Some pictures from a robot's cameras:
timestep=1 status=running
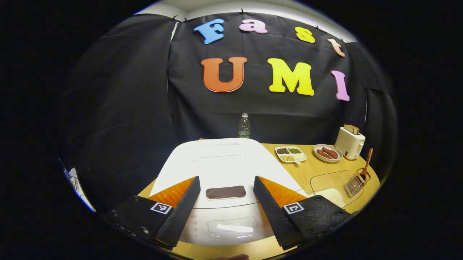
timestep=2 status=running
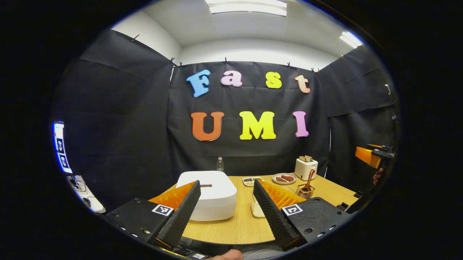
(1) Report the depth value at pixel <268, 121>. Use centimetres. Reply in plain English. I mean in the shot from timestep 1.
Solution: Roughly 72.0 cm.
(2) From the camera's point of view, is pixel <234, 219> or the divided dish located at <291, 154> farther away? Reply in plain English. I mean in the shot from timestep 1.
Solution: It would be the divided dish located at <291, 154>.
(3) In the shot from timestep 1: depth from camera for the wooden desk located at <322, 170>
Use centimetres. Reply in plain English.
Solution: 36.5 cm from the camera.
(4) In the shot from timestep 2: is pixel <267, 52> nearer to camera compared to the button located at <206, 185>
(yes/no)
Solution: no
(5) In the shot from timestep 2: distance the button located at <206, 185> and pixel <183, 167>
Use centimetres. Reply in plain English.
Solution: 74.9 cm or so.
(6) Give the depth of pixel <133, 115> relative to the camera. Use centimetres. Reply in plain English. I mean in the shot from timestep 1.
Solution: Around 49.0 cm.
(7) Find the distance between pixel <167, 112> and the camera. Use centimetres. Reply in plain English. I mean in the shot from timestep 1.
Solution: Estimated at 71.5 cm.
